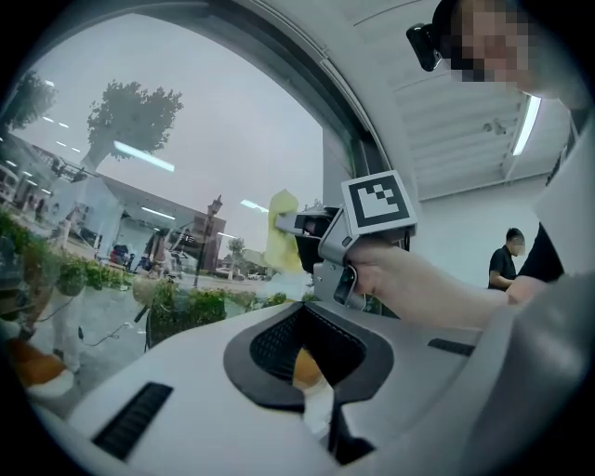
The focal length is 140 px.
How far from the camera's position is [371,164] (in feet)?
3.20

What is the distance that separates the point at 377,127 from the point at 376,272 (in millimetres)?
1455

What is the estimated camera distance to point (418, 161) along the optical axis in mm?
1387

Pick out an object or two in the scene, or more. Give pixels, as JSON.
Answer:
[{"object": "person", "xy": [506, 262]}]

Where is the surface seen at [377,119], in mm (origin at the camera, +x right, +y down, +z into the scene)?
(678, -997, 905)

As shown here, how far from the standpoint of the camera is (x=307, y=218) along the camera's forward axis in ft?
0.57

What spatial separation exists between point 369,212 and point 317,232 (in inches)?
2.65

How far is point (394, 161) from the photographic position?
1312 millimetres

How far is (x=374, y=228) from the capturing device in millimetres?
111

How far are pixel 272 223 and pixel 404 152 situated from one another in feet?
5.86

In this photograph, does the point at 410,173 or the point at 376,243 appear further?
the point at 410,173

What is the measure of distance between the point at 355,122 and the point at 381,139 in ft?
1.06

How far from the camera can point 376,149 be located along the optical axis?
986 mm

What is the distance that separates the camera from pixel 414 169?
4.666 feet

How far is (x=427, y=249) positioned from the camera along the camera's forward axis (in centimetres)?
136.6

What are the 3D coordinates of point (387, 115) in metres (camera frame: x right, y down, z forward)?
(0.748, -1.015, 0.853)
